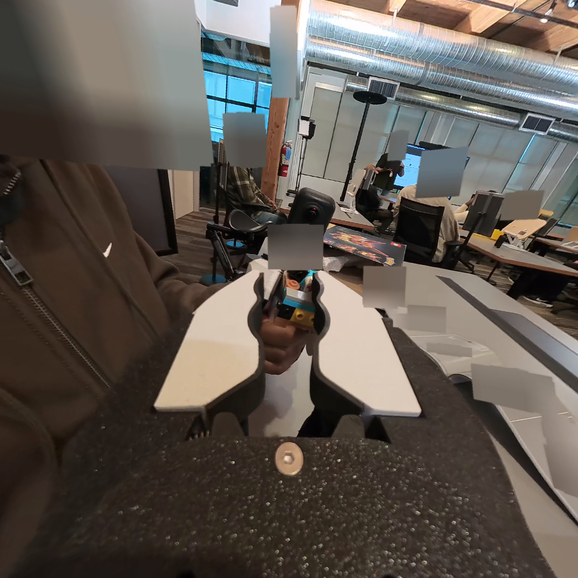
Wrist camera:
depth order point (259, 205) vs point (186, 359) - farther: Point (259, 205)
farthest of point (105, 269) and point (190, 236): Point (190, 236)
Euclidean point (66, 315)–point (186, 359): 20 centimeters
